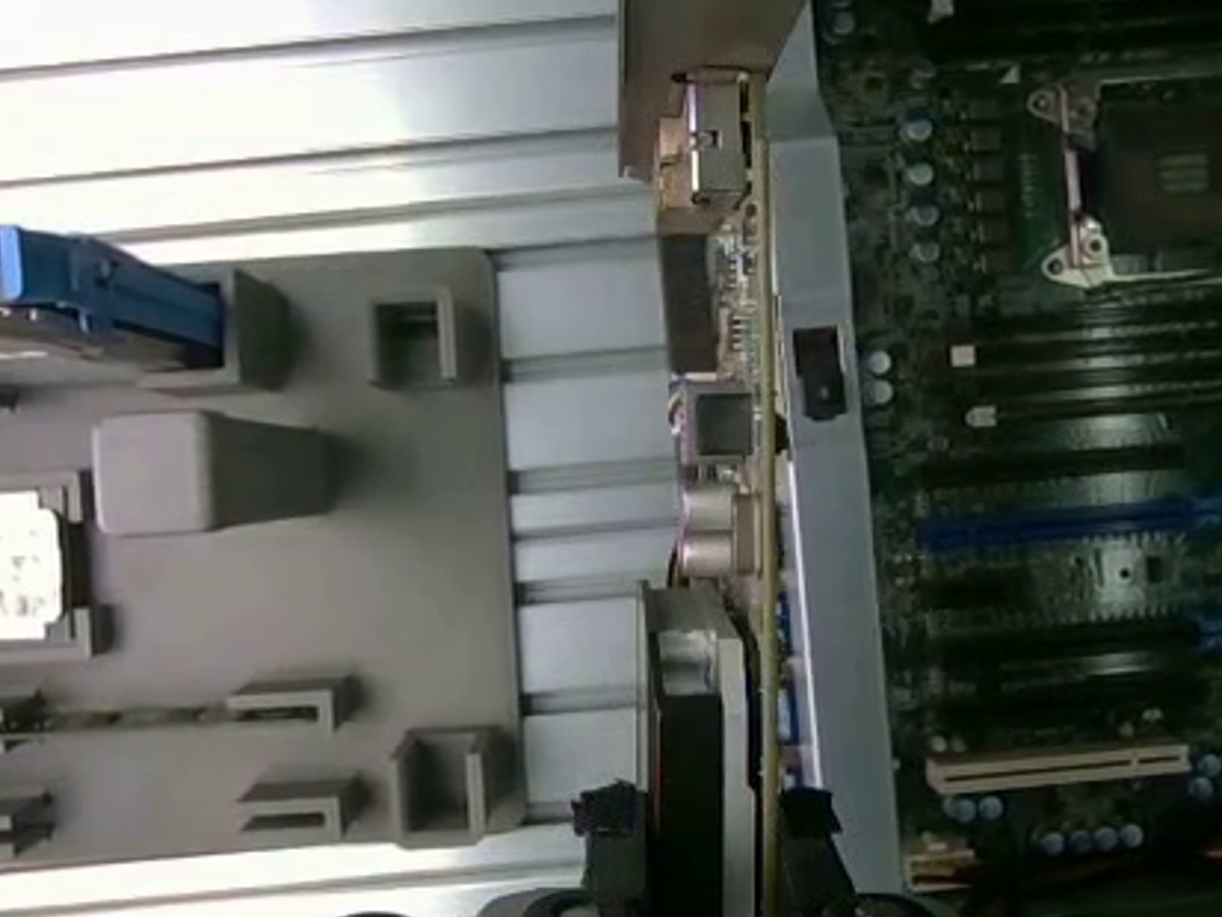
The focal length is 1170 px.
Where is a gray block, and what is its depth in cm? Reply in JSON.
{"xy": [176, 474], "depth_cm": 27.1}
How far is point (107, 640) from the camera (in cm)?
41.3
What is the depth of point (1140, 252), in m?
0.399
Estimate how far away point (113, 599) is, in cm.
41.3
